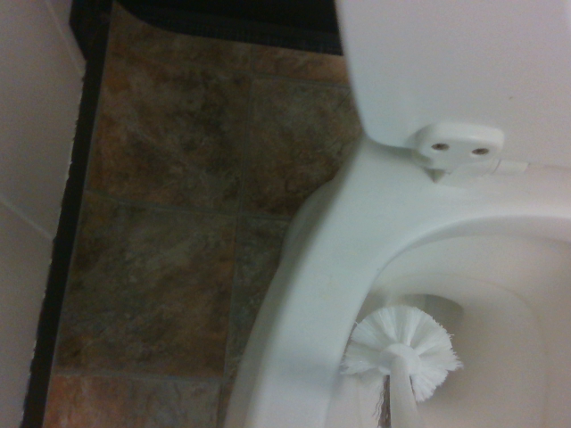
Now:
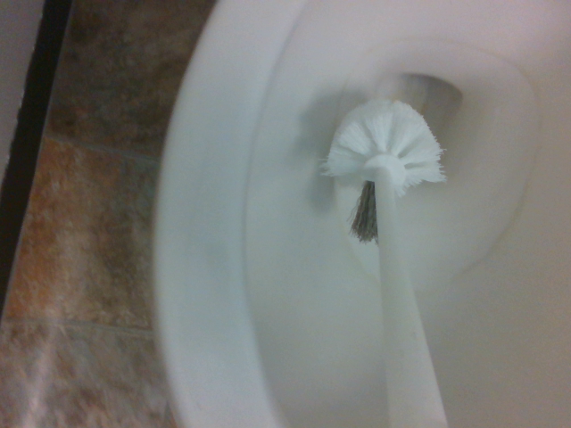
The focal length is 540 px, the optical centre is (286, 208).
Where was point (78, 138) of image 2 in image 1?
[84, 371]
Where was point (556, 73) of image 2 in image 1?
[551, 301]
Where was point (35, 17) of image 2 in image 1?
[45, 266]
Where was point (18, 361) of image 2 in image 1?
out of view
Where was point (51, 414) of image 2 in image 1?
out of view
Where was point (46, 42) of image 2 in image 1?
[54, 283]
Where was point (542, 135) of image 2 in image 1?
[548, 359]
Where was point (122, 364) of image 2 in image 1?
out of view
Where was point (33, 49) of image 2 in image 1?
[43, 296]
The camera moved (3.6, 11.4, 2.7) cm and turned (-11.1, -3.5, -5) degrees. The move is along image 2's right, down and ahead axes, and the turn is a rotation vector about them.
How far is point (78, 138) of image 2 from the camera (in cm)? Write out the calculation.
Same point in image 1: (84, 371)
Lens distortion: small
Without the rotation = (84, 371) rotated by (11.1, 3.5, 5) degrees = (119, 244)
Shift in y = 244 - 138 = 106 px
Pixels from centre = 244 - 208 = 36 px
Depth = (focal length * move down - pixels from centre * move ahead) / shift = (540 * 11.4 - 36 * 2.7) / 106 = (6156 - 97.2) / 106 = 6058.8 / 106 = 57.2 cm
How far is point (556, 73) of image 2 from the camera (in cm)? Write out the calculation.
Same point in image 1: (551, 301)
Lens distortion: small
Without the rotation = (551, 301) rotated by (11.1, 3.5, 5) degrees = (583, 221)
Shift in y = 221 - 73 = 148 px
Pixels from centre = 221 - 208 = 13 px
Depth = (focal length * move down - pixels from centre * move ahead) / shift = (540 * 11.4 - 13 * 2.7) / 148 = (6156 - 35.1) / 148 = 6120.9 / 148 = 41.4 cm
